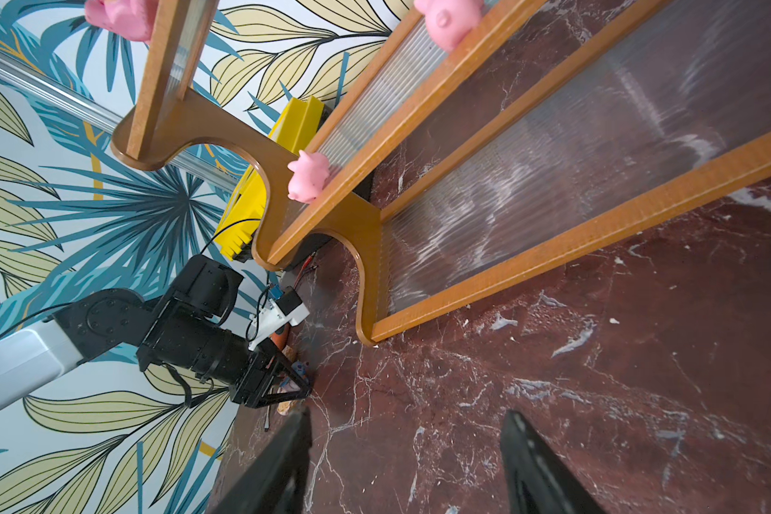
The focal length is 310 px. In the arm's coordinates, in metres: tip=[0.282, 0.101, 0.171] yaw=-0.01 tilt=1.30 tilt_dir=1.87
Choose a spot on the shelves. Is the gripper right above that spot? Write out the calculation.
Shelves: pixel (592, 232)
Going straight down, the gripper lands at: (613, 477)
Error right in the picture ≈ 0.048 m, ignoring height (the point only appears left of the landing spot because of the viewpoint)
Error up in the picture ≈ 0.127 m
Picture right, in the arm's axes = (cos(yaw), sin(yaw)) = (cos(-0.01), sin(-0.01)) = (1.000, -0.010)
Picture up, in the arm's axes = (-sin(yaw), cos(yaw)) = (0.010, 1.000)
Move = error right * picture right + error up * picture up = 0.048 * (1.000, -0.010) + 0.127 * (0.010, 1.000) = (0.049, 0.127) m
Goal = tip + move = (0.282, 0.101) + (0.049, 0.127) = (0.331, 0.228) m
Distance to move = sqrt(0.049^2 + 0.127^2) = 0.136 m
Lined up (within 0.02 m)? 0.136 >= 0.02, so no
